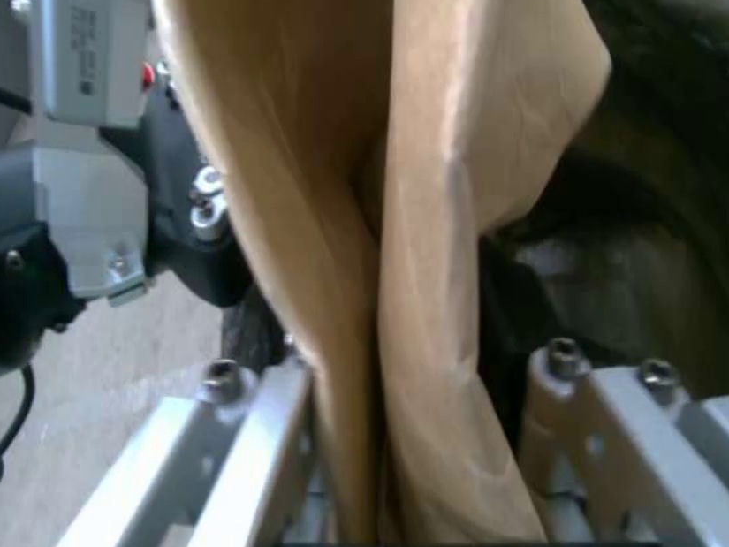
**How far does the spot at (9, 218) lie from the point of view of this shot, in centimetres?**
Maybe 19.1 centimetres.

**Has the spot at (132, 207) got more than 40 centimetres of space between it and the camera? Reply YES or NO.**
NO

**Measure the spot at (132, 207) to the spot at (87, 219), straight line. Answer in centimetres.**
That's roughly 1.9 centimetres.

